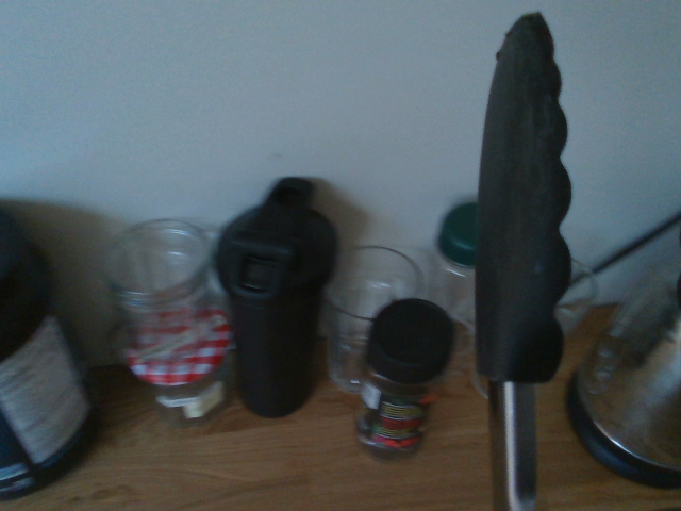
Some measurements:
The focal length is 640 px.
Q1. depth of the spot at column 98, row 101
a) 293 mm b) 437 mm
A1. b

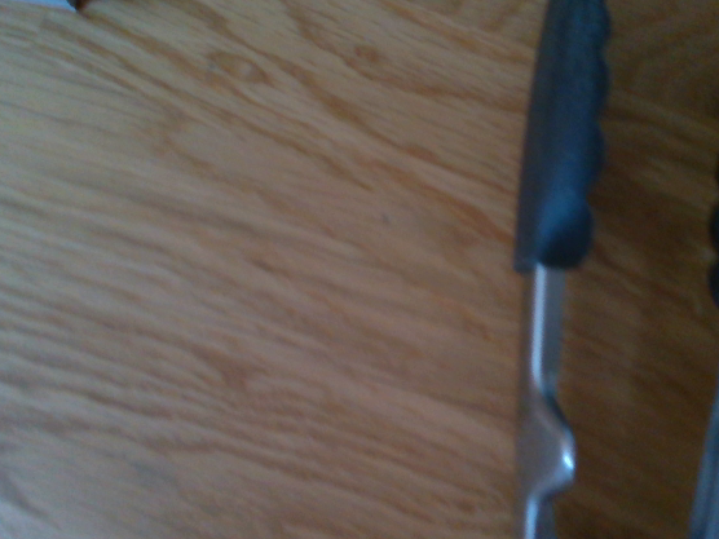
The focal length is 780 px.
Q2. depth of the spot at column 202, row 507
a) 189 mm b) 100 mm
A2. a

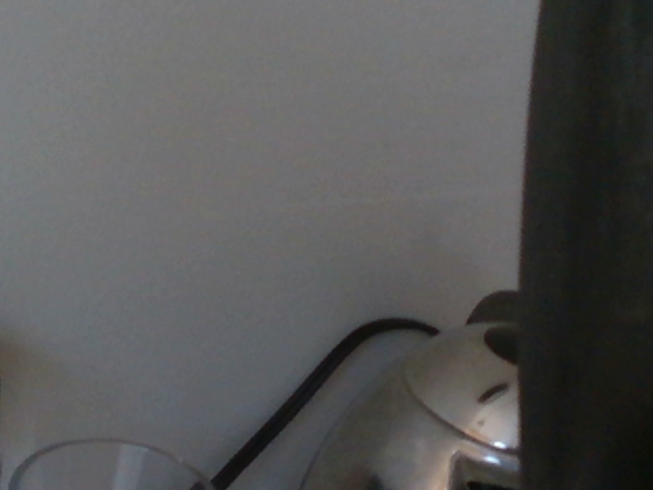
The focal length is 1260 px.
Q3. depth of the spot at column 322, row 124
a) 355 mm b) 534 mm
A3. b

